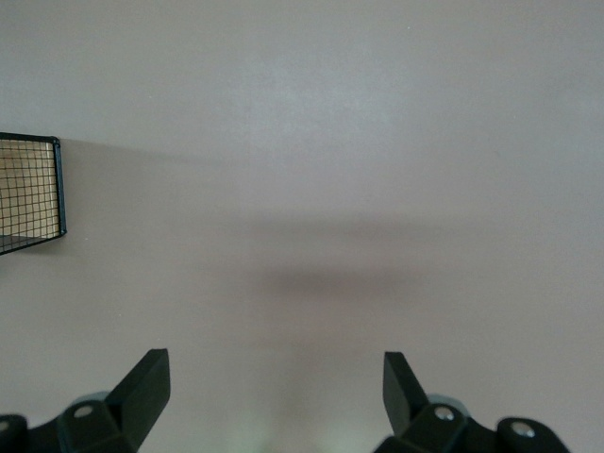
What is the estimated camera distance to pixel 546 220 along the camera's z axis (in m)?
0.556

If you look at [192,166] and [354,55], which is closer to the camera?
[354,55]

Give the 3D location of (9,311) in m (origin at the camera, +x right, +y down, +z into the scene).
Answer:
(-0.515, 0.147, 0.632)

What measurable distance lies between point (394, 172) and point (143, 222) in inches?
15.96

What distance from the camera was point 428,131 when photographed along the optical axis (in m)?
0.539

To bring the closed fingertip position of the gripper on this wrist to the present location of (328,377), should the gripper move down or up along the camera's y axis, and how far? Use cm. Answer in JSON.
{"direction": "down", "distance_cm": 19.9}

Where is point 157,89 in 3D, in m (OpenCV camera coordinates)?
(-0.222, -0.209, 0.546)

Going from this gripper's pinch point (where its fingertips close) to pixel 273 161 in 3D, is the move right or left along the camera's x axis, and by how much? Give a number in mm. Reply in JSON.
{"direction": "left", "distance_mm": 37}

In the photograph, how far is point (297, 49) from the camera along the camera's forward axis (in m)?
0.525

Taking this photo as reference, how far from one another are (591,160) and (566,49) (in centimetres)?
16.4

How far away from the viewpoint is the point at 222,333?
621 mm

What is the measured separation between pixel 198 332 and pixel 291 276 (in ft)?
0.626

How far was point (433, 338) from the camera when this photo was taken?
603 mm

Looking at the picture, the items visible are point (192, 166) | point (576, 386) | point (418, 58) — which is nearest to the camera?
point (418, 58)

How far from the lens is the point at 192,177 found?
22.45 inches

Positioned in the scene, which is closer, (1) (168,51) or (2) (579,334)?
(1) (168,51)

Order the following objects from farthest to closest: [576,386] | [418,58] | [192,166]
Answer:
[576,386] → [192,166] → [418,58]

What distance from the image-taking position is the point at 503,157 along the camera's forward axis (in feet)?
1.773

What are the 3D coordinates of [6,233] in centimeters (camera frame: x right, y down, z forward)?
(-40.5, 0.8, 49.1)

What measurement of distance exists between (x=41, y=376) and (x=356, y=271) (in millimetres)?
598

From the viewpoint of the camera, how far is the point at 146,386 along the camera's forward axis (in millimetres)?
128

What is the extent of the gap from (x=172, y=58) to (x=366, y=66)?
28.6 cm

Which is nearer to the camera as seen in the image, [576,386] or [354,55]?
[354,55]

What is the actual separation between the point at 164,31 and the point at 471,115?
465 millimetres

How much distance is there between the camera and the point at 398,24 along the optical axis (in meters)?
0.512

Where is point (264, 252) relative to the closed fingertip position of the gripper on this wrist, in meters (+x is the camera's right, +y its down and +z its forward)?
(-0.053, -0.020, 0.424)

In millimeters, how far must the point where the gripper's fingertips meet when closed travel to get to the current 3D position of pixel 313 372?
501
